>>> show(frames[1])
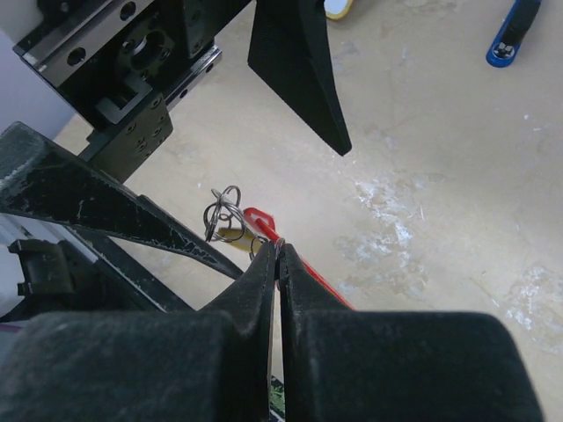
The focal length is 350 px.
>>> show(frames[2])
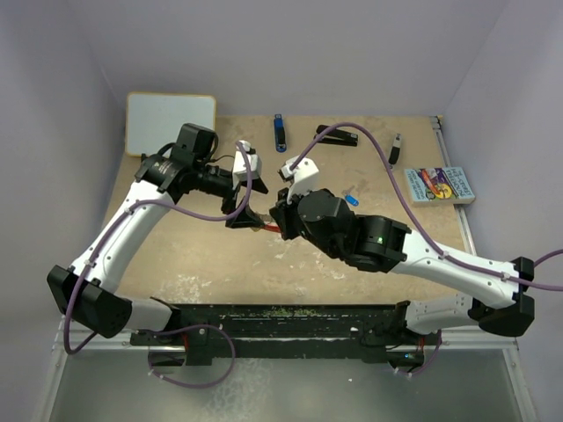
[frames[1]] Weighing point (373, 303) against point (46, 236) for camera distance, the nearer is point (373, 303).
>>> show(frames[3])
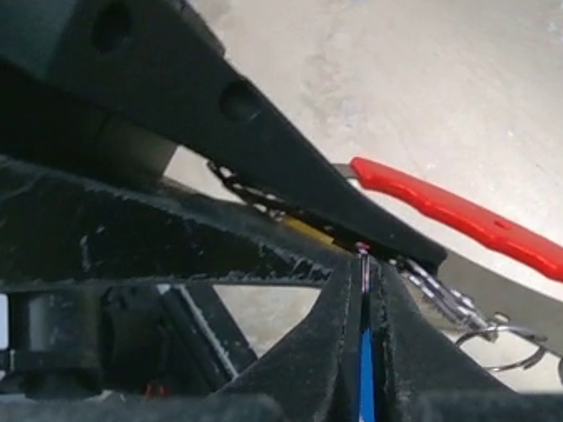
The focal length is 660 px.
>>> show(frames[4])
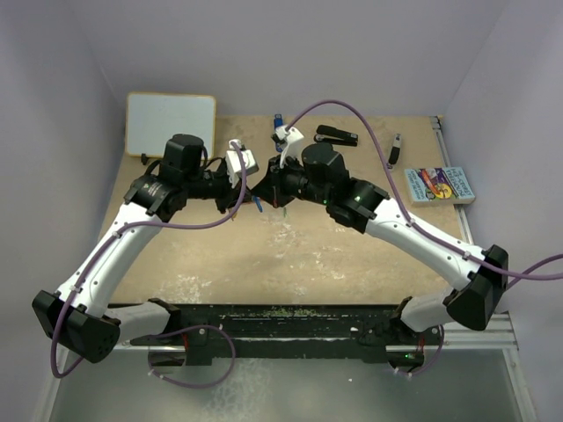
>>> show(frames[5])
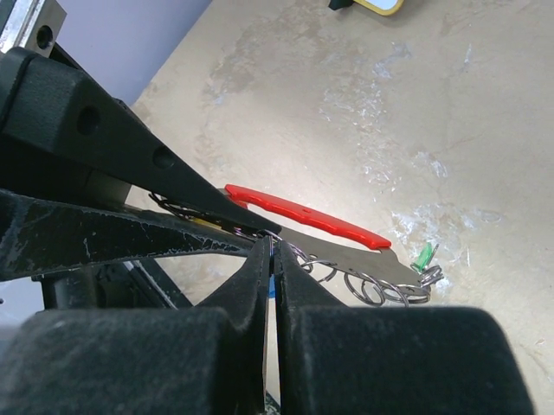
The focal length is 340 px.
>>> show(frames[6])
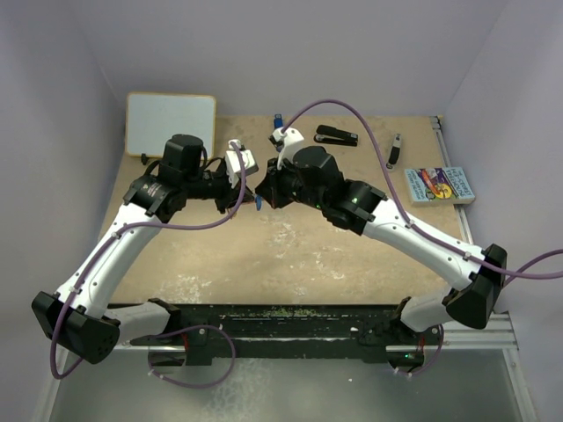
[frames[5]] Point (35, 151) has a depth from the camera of 0.09 m.
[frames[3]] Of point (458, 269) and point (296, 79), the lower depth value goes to point (458, 269).
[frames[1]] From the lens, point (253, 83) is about 0.56 m away.
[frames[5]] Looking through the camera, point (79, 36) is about 0.51 m away.
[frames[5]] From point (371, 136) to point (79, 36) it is 0.46 m.
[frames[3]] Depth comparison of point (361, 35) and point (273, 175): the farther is point (361, 35).
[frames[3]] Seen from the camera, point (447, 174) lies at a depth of 0.46 m.
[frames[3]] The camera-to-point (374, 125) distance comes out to 0.51 m.
